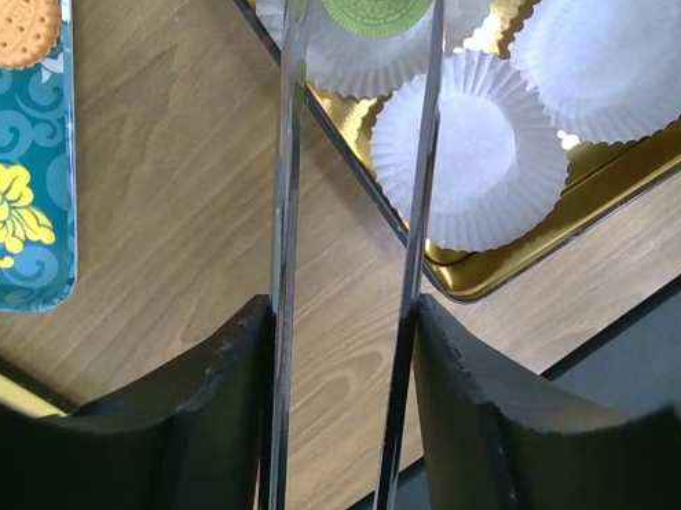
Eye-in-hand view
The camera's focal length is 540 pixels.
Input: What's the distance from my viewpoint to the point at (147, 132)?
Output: 10.0 inches
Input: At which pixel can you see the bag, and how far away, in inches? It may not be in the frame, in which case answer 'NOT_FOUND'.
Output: NOT_FOUND
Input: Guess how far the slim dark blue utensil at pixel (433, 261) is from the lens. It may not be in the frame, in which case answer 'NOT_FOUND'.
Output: NOT_FOUND
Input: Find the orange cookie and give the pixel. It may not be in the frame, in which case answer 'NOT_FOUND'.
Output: (0, 6)
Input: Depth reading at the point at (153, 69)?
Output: 9.7 inches
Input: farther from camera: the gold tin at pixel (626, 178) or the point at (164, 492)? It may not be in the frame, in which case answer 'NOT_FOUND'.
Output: The gold tin at pixel (626, 178)
